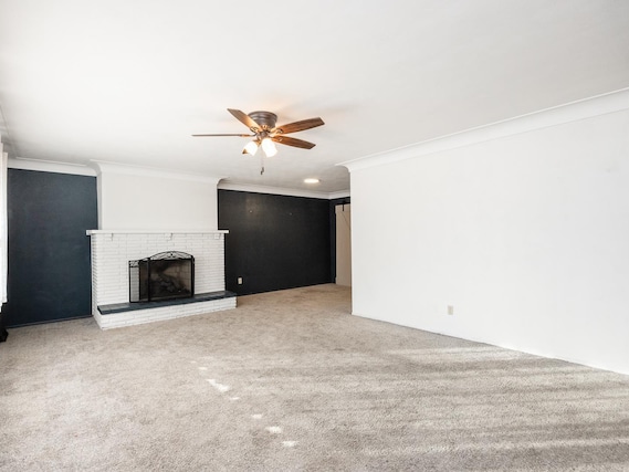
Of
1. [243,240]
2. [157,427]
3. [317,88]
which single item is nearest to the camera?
[157,427]

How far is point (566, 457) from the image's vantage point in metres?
1.85

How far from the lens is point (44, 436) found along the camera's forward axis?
2049mm

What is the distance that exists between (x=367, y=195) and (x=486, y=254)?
1826mm

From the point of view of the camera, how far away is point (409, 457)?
186 cm

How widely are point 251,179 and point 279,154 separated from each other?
2037mm

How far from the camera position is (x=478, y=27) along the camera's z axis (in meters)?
1.86

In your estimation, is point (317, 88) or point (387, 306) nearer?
point (317, 88)

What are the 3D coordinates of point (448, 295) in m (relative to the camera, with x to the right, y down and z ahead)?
(1.60, 0.72, 4.06)

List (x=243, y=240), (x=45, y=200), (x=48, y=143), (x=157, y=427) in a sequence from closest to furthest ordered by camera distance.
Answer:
1. (x=157, y=427)
2. (x=48, y=143)
3. (x=45, y=200)
4. (x=243, y=240)

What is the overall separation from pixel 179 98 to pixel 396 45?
1730 millimetres

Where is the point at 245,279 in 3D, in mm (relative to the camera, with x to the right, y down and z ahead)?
(-1422, 892, 6951)

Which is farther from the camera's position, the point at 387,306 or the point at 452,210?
the point at 387,306

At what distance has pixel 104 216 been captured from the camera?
4910 mm

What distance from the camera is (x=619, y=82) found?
259 centimetres

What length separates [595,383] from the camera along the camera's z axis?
274 cm

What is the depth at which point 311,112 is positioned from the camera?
9.86 feet

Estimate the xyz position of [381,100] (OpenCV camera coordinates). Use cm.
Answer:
(56, -113, 282)

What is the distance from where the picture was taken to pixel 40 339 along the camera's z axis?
4.02 metres

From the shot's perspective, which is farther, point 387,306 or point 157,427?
point 387,306

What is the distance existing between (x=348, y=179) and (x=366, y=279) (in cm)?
234

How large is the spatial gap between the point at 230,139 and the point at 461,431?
11.2 ft

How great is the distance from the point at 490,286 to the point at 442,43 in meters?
2.66
